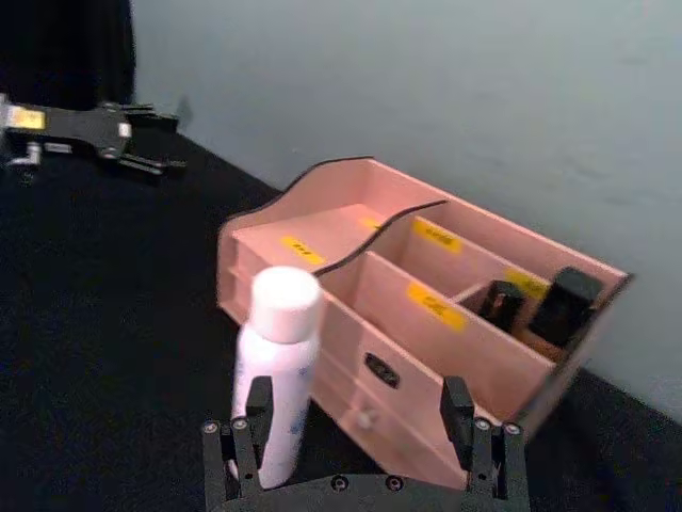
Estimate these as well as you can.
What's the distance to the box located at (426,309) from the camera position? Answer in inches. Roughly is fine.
It's about 12 in away.
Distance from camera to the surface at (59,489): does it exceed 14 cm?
yes
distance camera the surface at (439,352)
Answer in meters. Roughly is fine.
0.31 m, roughly.
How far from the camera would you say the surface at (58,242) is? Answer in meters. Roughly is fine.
Estimated at 0.46 m.
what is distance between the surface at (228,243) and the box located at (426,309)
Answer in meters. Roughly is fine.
My estimate is 0.19 m.
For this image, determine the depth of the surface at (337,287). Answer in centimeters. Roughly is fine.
Estimated at 34 cm.
